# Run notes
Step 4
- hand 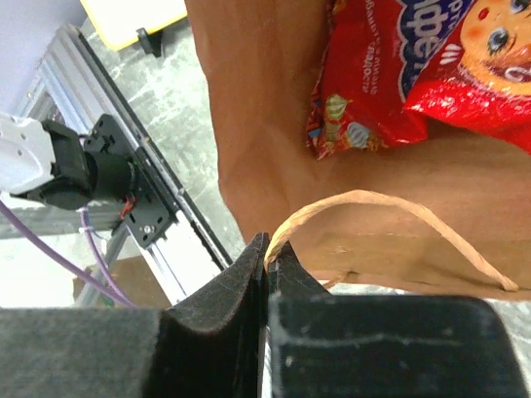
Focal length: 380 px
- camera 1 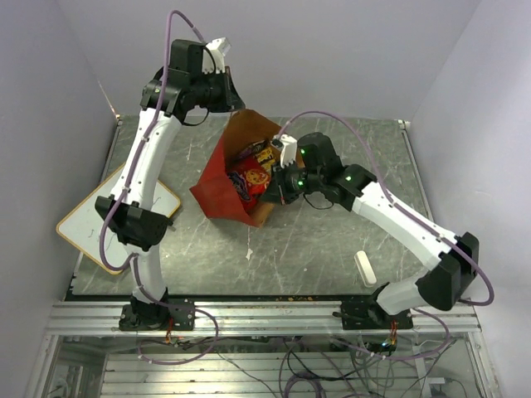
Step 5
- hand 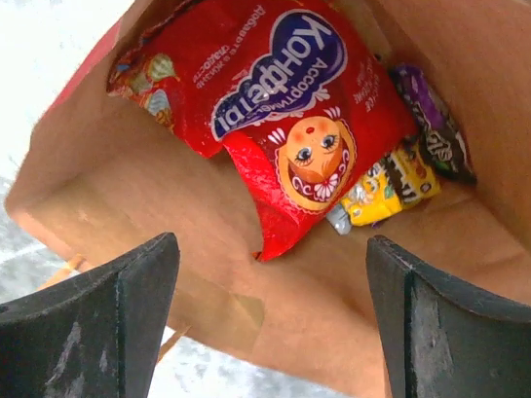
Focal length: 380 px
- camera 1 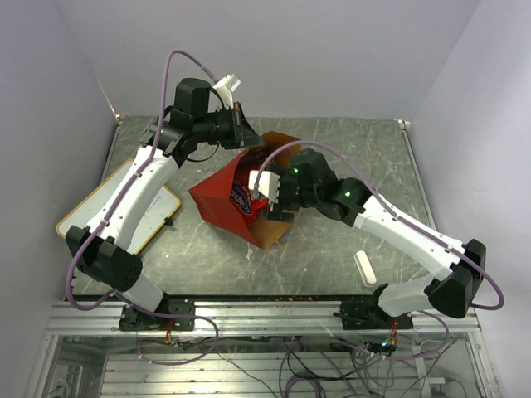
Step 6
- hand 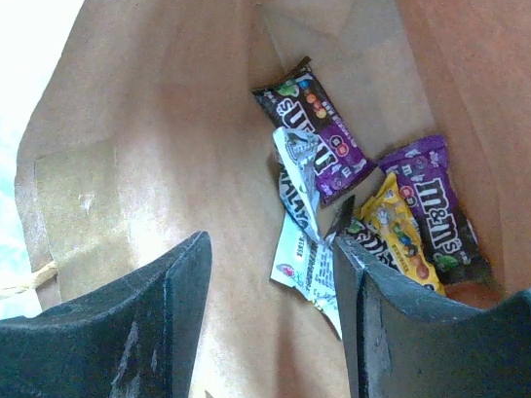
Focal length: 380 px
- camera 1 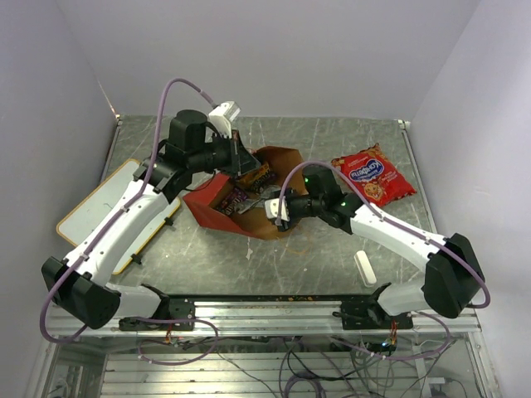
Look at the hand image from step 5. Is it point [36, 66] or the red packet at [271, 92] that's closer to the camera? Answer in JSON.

{"result": "red packet at [271, 92]"}

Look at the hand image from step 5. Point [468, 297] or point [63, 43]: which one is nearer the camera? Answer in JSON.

{"result": "point [468, 297]"}

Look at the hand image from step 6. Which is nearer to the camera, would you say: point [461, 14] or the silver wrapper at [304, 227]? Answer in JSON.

{"result": "point [461, 14]"}

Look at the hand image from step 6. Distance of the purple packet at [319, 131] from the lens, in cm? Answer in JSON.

{"result_cm": 33.0}

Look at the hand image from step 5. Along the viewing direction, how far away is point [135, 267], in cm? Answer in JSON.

{"result_cm": 11.0}

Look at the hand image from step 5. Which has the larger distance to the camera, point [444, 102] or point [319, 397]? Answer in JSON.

{"result": "point [319, 397]"}

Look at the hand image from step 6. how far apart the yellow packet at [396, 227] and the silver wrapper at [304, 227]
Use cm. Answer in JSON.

{"result_cm": 8.6}

